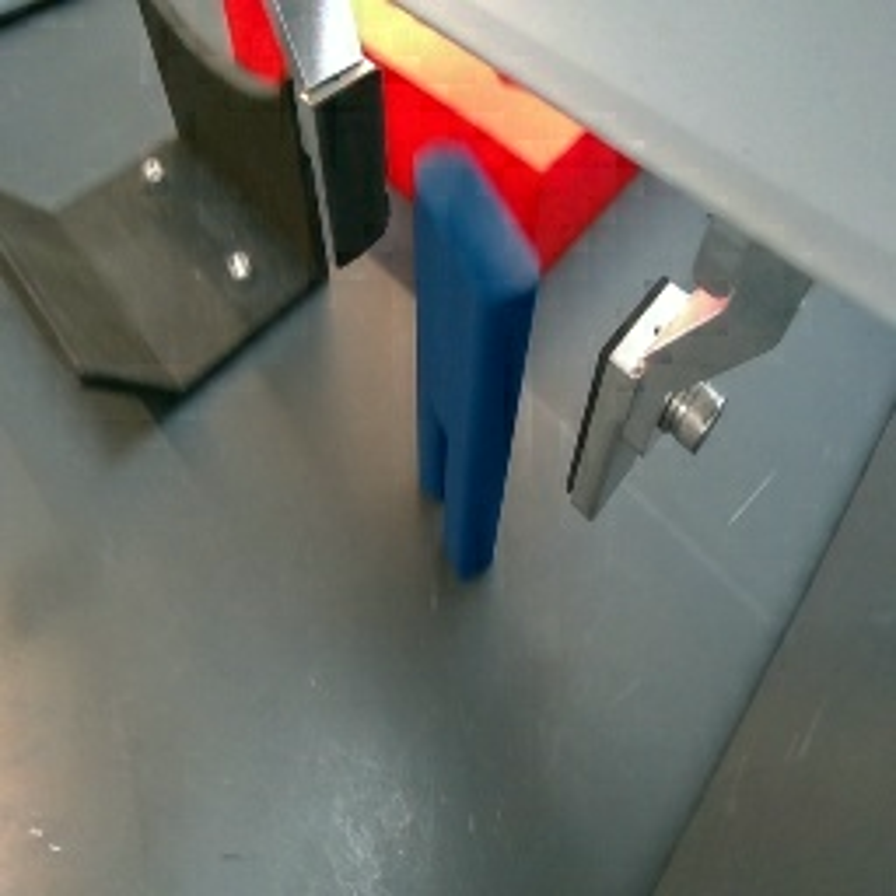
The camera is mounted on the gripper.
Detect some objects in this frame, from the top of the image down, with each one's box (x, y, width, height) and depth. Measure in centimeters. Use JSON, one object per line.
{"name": "black metal bracket", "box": [0, 0, 326, 396], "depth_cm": 24.6}
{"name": "red box", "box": [224, 0, 413, 270], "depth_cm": 21.8}
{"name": "blue plastic block", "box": [413, 147, 126, 431], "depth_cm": 11.2}

